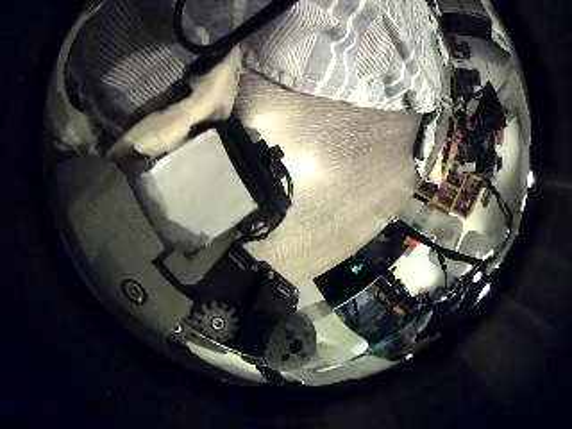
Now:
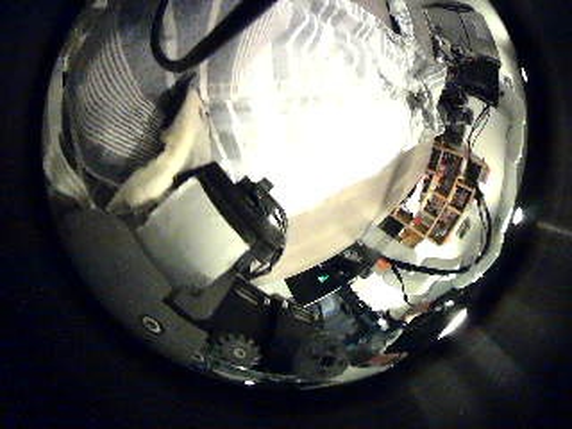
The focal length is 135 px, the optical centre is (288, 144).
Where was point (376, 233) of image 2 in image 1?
[413, 203]
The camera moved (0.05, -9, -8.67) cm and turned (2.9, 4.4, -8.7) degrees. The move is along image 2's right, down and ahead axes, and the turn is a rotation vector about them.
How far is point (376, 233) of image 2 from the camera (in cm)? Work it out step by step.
Match in image 1: (413, 203)
Lens distortion: too large to triangulate
Depth by eye: about 43.7 cm
